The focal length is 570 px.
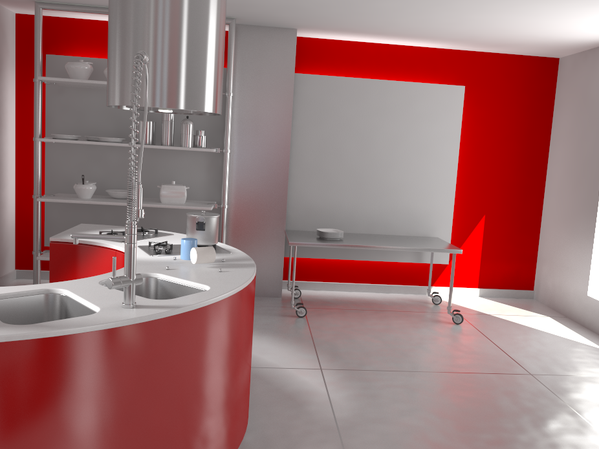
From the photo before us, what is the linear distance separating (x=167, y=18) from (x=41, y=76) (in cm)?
236

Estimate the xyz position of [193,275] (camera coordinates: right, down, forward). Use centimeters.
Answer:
(-49, 23, 263)

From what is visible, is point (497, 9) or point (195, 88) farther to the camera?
point (497, 9)

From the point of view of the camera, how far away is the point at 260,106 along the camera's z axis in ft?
17.9

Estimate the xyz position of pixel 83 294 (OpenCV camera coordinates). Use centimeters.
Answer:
(-82, 27, 221)

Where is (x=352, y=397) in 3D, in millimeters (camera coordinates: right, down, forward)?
(326, 1054, 3504)

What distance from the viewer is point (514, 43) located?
5397 mm

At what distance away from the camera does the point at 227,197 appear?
5.29 metres

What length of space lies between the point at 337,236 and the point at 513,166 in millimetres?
2251

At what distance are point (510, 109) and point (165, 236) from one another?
13.4ft

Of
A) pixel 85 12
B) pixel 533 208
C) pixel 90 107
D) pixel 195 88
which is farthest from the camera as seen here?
pixel 533 208

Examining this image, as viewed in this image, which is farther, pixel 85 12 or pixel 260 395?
pixel 85 12

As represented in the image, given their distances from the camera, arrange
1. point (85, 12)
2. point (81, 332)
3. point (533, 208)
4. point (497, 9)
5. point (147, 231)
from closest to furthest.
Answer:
1. point (81, 332)
2. point (147, 231)
3. point (497, 9)
4. point (85, 12)
5. point (533, 208)

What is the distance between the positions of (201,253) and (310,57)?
3591 mm

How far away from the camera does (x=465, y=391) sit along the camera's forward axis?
3695 millimetres

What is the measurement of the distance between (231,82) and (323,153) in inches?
44.7

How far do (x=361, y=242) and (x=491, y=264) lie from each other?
189 centimetres

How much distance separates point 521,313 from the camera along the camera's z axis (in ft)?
18.6

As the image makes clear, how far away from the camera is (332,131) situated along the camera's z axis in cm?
561

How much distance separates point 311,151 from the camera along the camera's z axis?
5.62 metres

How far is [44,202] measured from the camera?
550 centimetres

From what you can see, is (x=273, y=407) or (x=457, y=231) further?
(x=457, y=231)

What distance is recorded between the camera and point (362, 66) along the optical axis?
5.84 m
